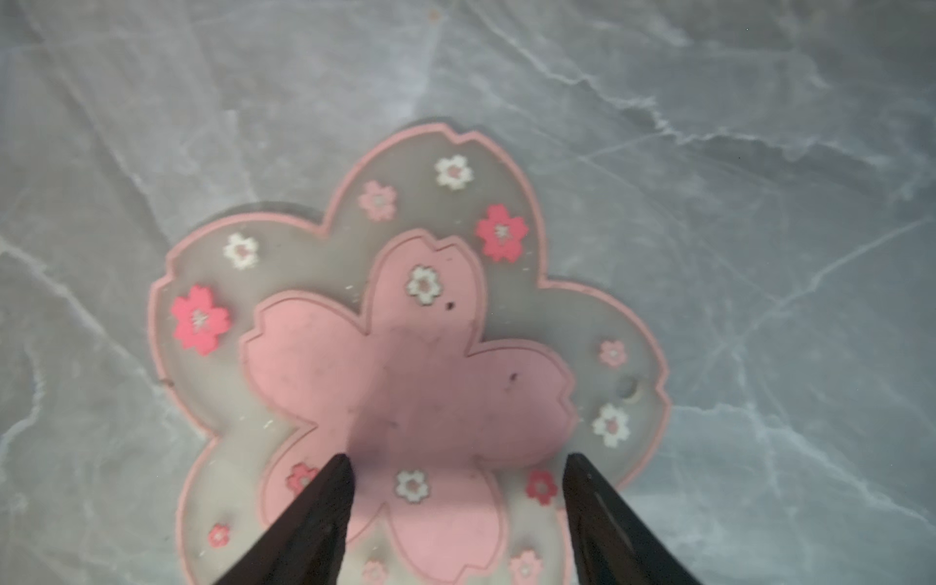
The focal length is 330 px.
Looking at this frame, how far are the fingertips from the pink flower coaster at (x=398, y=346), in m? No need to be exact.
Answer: 0.04
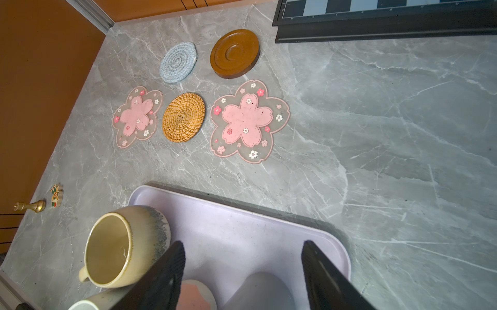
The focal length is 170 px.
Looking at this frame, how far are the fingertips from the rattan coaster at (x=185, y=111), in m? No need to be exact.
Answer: 0.33
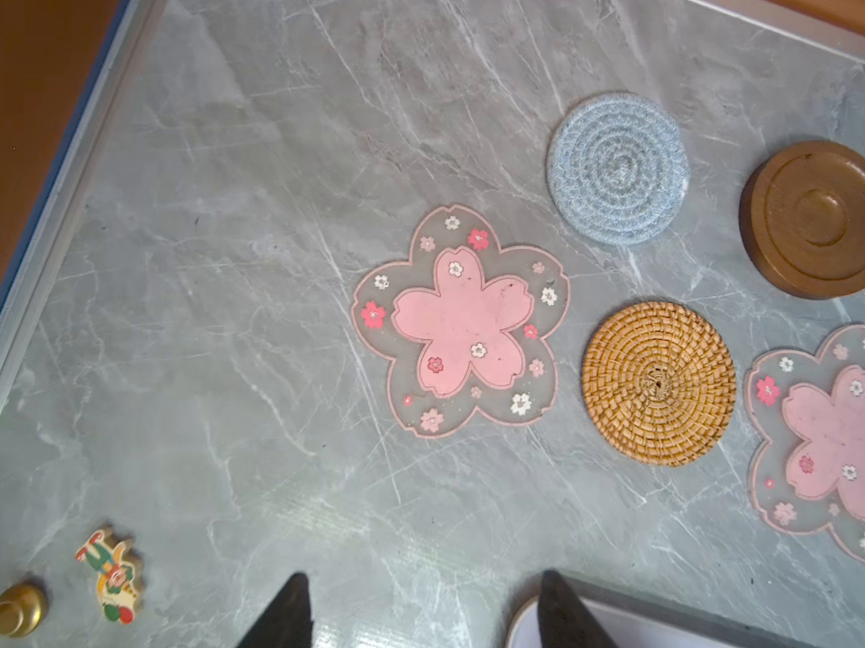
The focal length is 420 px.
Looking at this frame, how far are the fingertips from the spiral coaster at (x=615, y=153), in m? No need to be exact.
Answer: 0.31
